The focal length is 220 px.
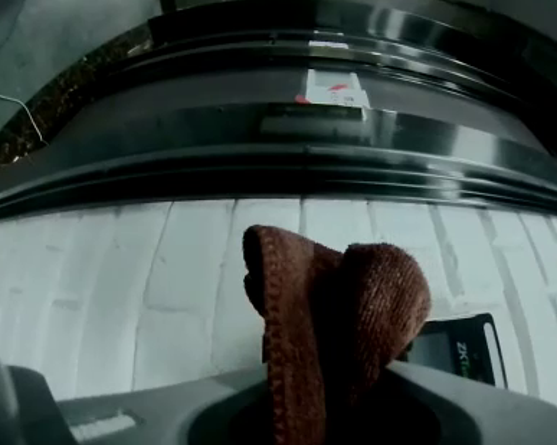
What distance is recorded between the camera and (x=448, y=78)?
751 mm

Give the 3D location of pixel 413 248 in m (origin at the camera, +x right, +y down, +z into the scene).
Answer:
(0.113, 0.021, 0.158)

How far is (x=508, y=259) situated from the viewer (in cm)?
13.4

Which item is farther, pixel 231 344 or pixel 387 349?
pixel 231 344

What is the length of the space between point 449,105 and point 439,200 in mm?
917

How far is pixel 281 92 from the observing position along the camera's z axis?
745 mm

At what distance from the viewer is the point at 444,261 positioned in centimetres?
14.7

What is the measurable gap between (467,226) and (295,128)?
191 mm

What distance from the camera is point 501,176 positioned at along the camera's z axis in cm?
14.9

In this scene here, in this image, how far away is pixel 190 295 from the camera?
16.3 cm

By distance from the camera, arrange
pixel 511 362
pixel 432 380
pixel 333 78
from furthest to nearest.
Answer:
pixel 333 78
pixel 511 362
pixel 432 380

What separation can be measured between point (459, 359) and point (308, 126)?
8.62 inches

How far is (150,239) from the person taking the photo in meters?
0.196

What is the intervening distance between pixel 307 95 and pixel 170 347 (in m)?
0.803

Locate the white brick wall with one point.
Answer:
[108,294]

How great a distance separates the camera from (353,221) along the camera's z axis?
18.0cm

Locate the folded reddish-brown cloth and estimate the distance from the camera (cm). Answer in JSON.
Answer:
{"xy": [328, 323], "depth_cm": 7.5}

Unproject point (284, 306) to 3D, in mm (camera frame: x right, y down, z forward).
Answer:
(1, 27, 69)

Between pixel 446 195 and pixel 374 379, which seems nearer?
pixel 374 379
